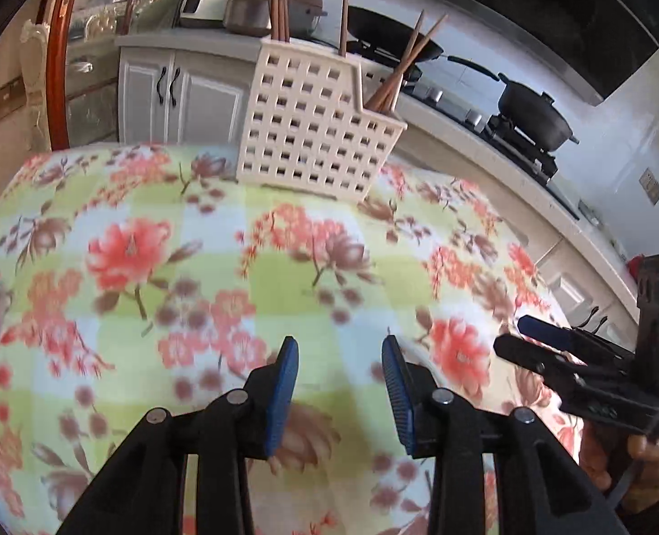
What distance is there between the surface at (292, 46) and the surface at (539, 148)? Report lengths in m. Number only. 0.715
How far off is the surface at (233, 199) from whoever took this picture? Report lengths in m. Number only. 0.249
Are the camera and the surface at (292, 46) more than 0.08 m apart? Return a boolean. True
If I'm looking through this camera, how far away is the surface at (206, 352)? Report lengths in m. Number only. 0.154
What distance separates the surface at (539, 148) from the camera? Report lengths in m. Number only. 0.539
